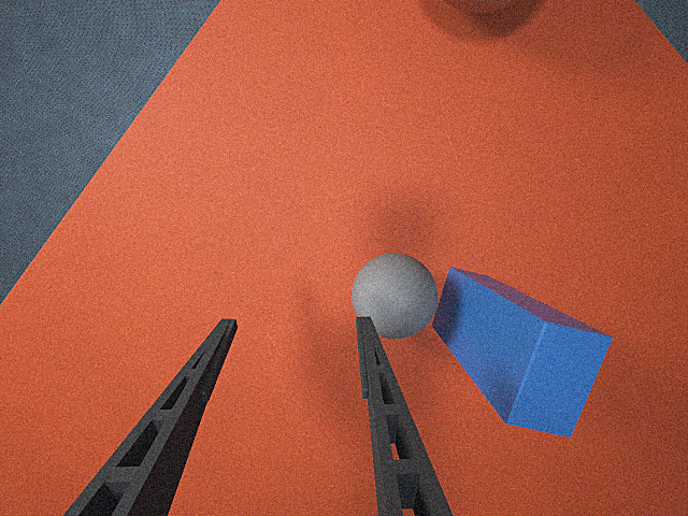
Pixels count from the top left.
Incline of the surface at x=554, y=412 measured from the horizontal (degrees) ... 0°
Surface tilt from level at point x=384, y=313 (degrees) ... 23°
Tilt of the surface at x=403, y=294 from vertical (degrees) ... 70°
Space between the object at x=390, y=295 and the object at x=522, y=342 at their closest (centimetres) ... 1.4 centimetres
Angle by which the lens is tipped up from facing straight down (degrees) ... 10°
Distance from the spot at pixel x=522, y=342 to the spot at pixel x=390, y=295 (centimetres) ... 7.0 centimetres
